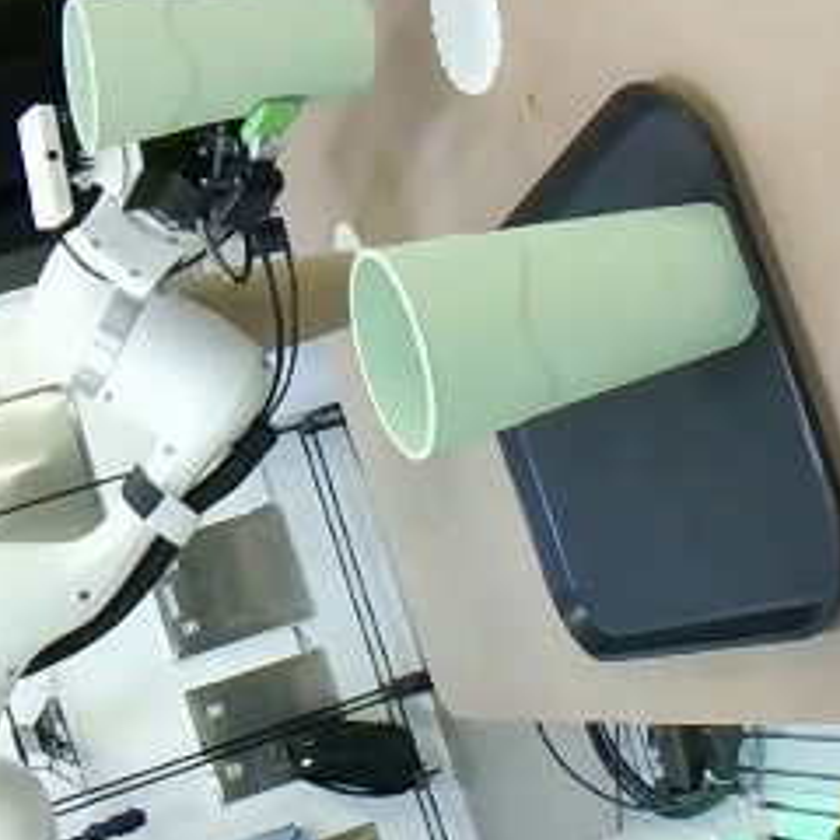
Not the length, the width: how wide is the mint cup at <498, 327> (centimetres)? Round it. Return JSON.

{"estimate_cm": 7}

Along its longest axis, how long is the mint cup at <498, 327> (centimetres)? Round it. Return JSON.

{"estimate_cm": 17}

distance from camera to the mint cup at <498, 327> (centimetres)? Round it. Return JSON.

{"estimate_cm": 47}

